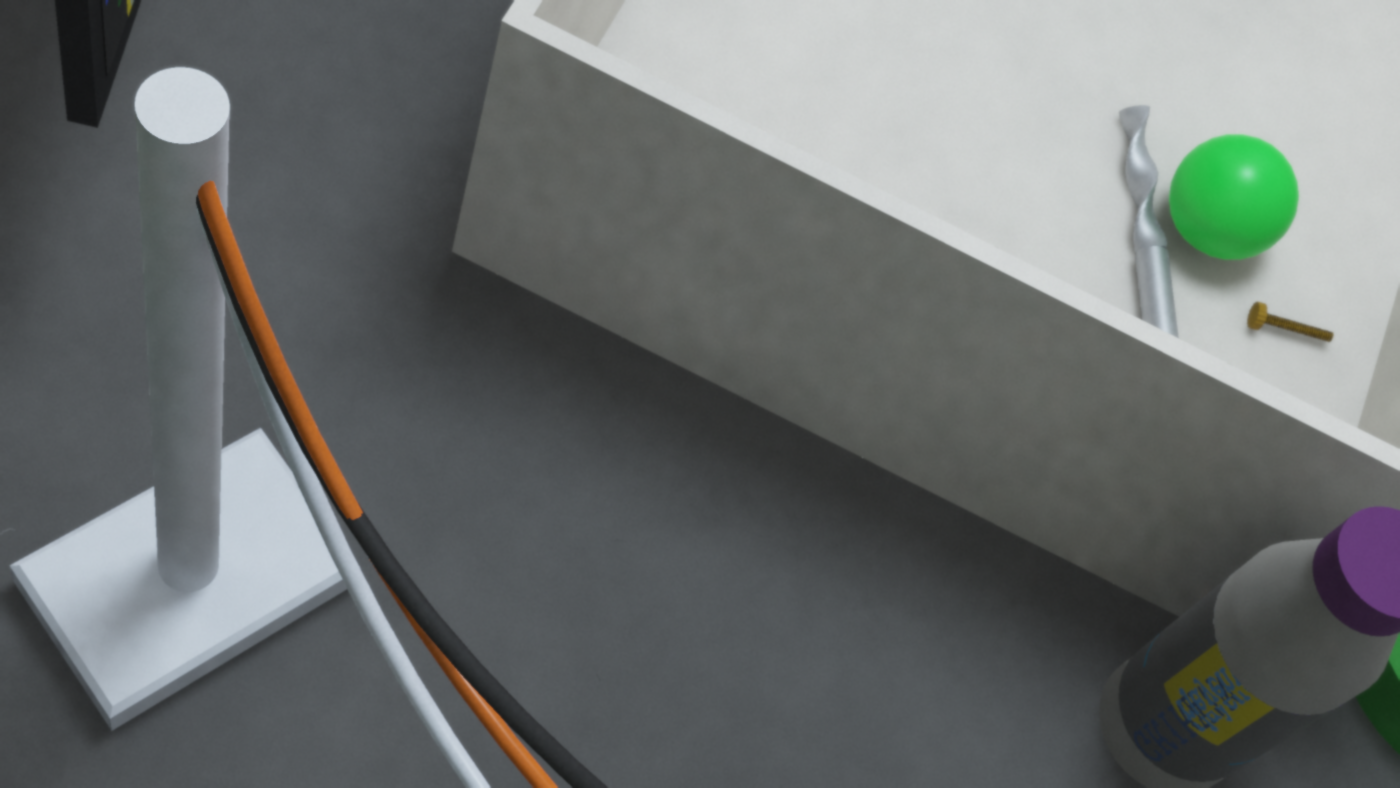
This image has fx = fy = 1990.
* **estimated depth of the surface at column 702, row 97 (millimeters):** 676
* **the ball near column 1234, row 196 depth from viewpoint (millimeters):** 659
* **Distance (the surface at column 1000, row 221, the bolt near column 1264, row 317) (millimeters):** 95
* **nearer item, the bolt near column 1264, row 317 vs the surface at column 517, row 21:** surface at column 517, row 21
